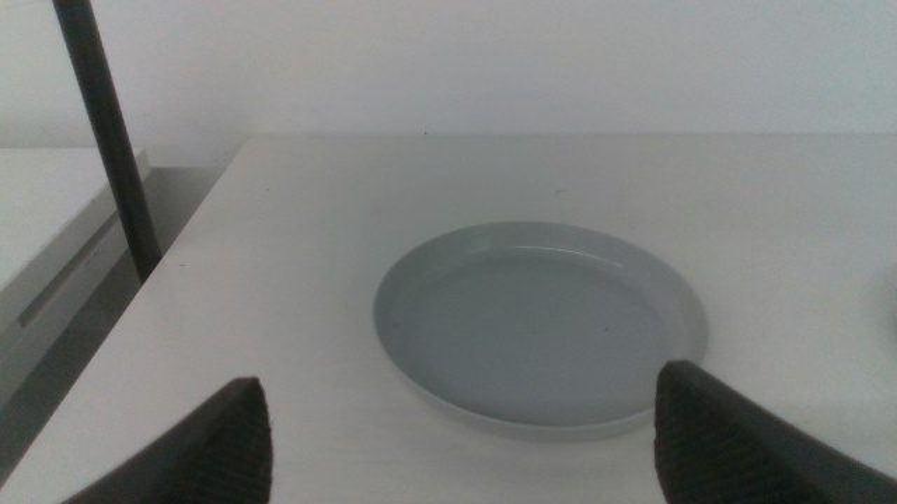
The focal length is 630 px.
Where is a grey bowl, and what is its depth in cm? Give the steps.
Pixel: (537, 317)
Edges: (377, 331), (707, 331)
Size in pixels = 707 − 377 = 330 px
Actual size ≈ 18.5 cm
Depth = focal length × actual size / size in pixels = 630 × 18.5 / 330 = 35.3 cm
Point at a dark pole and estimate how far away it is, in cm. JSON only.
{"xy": [126, 170], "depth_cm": 40.4}
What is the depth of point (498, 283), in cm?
41.7
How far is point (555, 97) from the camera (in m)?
0.61
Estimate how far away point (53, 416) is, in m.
0.32
